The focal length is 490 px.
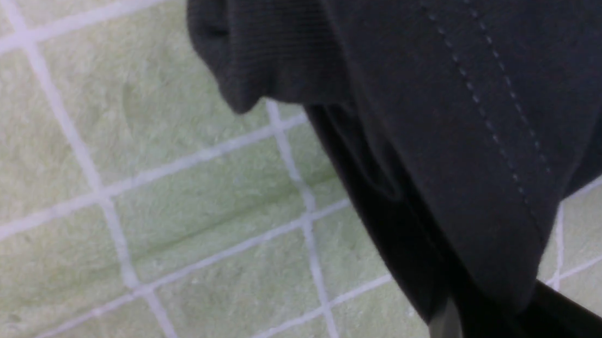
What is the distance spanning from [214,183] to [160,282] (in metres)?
0.036

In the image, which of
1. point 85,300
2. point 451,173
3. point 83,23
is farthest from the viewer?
point 85,300

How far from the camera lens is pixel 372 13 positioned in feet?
0.297

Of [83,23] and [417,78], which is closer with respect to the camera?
[417,78]

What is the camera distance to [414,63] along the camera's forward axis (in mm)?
88

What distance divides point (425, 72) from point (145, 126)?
0.074 meters

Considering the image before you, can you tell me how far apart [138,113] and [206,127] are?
0.018 metres

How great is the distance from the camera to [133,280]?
0.144 meters

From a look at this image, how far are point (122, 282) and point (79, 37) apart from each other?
0.070 metres

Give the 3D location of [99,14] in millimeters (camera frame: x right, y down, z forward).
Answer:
(-46, -36, 113)

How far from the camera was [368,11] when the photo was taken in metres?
0.091

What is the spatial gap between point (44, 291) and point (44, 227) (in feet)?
0.067

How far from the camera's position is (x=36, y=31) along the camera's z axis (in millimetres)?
110

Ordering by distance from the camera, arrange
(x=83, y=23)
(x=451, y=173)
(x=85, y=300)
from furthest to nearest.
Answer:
(x=85, y=300)
(x=83, y=23)
(x=451, y=173)

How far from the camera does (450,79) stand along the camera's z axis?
0.088m

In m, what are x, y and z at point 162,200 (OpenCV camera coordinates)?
(-0.039, 0.009, 0.137)

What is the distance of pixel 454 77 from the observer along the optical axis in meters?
0.088

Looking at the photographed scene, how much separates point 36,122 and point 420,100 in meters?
0.089

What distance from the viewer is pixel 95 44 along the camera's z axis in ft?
0.378

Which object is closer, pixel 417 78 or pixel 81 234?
pixel 417 78

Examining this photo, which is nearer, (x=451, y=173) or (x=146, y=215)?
(x=451, y=173)

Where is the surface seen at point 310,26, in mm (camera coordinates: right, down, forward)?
(2, -29, 102)

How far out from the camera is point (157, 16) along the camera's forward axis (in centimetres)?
11.7
